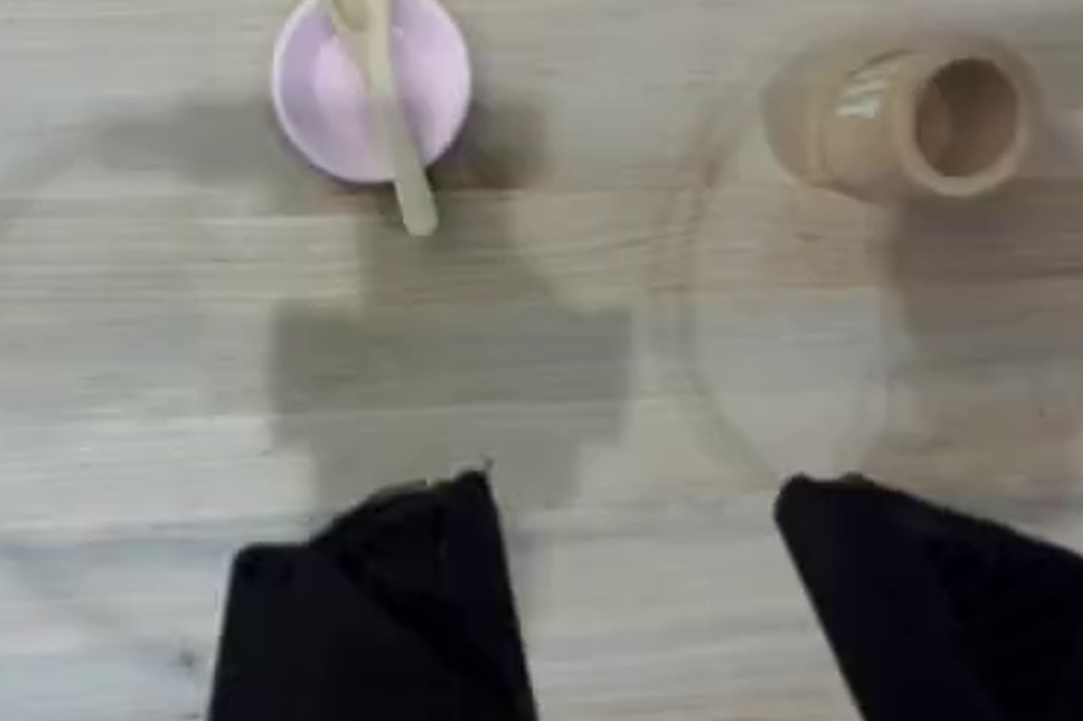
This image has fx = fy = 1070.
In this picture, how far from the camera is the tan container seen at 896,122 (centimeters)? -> 40.4 cm, roughly.
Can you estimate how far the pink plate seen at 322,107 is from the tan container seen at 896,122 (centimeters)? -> 22.0 cm
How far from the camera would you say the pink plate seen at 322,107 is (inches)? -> 16.9 in or so.
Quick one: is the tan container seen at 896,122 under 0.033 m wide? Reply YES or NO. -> NO
